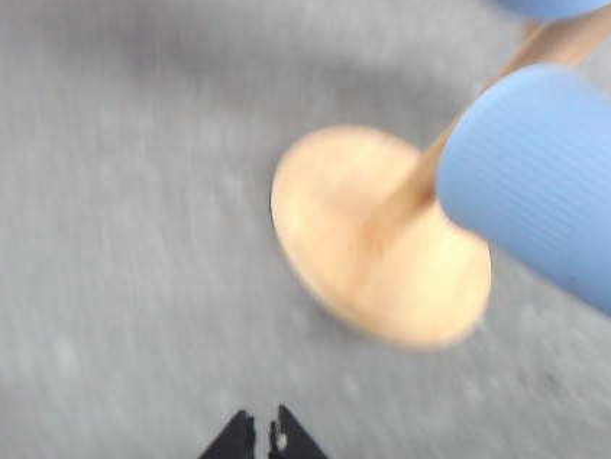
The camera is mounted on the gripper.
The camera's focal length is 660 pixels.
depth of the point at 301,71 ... 48cm
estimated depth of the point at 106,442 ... 27cm
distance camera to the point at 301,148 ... 42cm
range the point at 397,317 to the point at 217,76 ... 20cm
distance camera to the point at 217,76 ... 44cm
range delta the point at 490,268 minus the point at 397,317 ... 6cm
